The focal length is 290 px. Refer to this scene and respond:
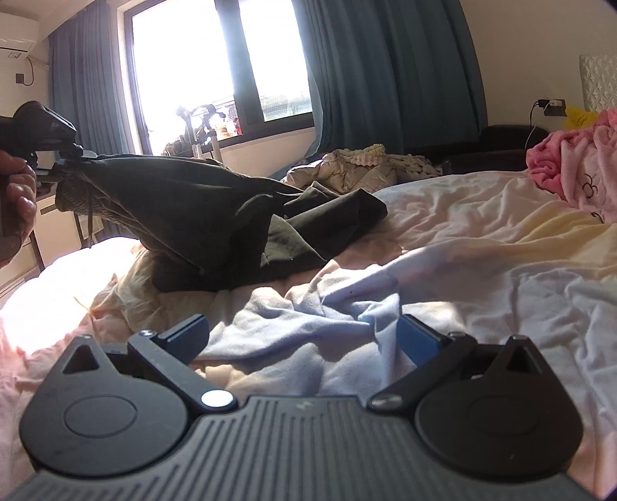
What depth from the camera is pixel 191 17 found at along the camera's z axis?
4.785 feet

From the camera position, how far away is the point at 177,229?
0.33m

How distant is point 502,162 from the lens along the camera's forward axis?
918 mm

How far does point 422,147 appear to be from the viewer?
1593 mm

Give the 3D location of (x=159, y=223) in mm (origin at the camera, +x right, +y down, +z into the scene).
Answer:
(-174, -30, 319)

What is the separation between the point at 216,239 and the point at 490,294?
323 mm

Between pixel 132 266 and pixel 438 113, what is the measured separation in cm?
181.0

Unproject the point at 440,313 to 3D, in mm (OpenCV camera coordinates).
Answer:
(121, 58, 229)

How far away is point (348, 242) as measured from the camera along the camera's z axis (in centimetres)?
39.5

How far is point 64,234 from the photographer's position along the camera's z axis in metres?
1.14

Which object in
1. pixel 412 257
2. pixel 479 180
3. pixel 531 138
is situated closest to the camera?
pixel 412 257

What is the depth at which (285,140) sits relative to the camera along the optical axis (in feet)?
5.42

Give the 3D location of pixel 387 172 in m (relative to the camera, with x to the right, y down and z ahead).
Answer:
(0.355, -0.315, 1.143)

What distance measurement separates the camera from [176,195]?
32.7 cm

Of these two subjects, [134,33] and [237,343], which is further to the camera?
[134,33]

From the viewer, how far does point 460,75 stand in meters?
1.42

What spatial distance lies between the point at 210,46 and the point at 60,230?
151.0 cm

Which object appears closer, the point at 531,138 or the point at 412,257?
the point at 412,257

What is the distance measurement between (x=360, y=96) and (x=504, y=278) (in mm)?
1517

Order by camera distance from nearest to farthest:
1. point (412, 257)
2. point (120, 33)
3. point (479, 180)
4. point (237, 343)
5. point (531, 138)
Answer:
point (237, 343) → point (412, 257) → point (479, 180) → point (531, 138) → point (120, 33)

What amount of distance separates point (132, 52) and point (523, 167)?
254.4cm

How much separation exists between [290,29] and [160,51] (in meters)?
0.96
